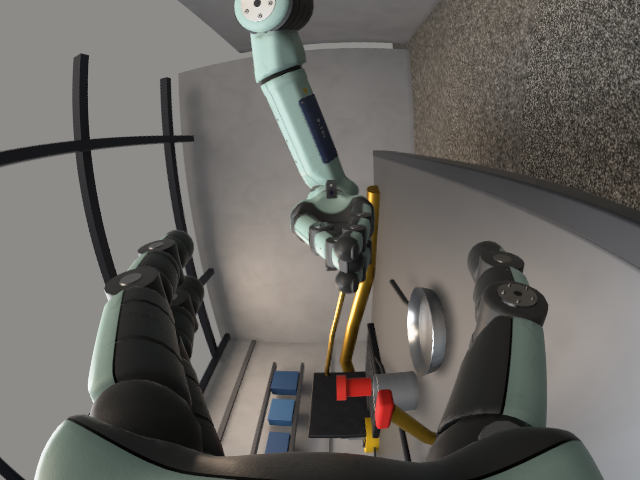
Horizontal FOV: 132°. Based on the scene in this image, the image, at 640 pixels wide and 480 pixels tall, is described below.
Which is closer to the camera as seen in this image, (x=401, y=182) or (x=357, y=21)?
(x=401, y=182)

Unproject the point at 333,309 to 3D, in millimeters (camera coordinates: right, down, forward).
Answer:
(204, 1050, 4113)

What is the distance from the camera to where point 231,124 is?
128.89 inches

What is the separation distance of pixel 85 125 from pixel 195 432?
2525 millimetres

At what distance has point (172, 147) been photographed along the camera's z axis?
2898mm

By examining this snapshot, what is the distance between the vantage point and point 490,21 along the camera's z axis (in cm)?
112.2

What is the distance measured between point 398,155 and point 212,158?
3043 millimetres

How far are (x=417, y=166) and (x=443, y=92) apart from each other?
189.7cm

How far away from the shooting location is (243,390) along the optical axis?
3.369 metres

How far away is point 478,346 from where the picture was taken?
69mm

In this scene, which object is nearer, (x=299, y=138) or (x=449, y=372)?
(x=299, y=138)

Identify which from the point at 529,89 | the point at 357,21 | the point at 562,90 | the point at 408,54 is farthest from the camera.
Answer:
the point at 408,54

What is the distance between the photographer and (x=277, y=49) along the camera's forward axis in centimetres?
33.3

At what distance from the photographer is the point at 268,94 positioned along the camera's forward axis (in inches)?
15.35

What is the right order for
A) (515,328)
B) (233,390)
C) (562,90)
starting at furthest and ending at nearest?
(233,390), (562,90), (515,328)

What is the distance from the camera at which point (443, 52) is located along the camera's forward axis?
6.301ft

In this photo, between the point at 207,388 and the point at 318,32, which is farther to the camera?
the point at 207,388

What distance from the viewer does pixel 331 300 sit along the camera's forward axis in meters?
4.061

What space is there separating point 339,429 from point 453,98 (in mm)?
2728

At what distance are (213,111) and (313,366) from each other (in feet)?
12.611

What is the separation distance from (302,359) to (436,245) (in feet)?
12.441

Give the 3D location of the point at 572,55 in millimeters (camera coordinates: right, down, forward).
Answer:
(1059, -774, 628)

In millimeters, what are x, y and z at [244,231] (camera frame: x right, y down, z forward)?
(-1046, -118, 3758)
